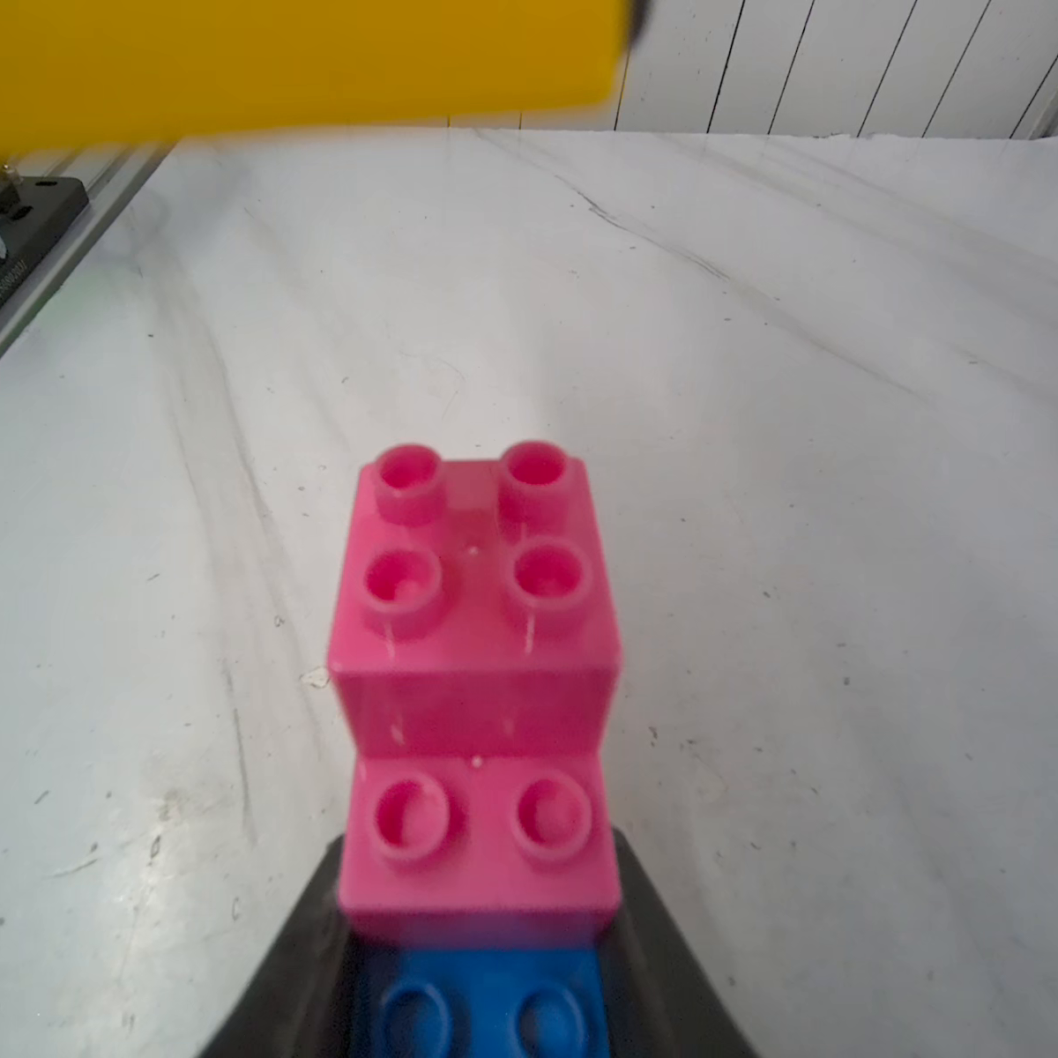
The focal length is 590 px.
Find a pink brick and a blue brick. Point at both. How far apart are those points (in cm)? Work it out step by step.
Pink brick: pixel (477, 861), depth ~ 7.1 cm
Blue brick: pixel (442, 1004), depth ~ 7.2 cm
Offset in the image plane ~ 1.7 cm
Depth offset = 7.2 - 7.1 = 0.1 cm
Straight-line distance = sqrt(offset in the image plane**2 + depth offset**2) = sqrt(1.7**2 + 0.1**2) = 1.7 cm
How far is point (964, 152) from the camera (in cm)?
43.7
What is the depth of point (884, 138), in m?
0.451
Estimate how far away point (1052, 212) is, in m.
0.369
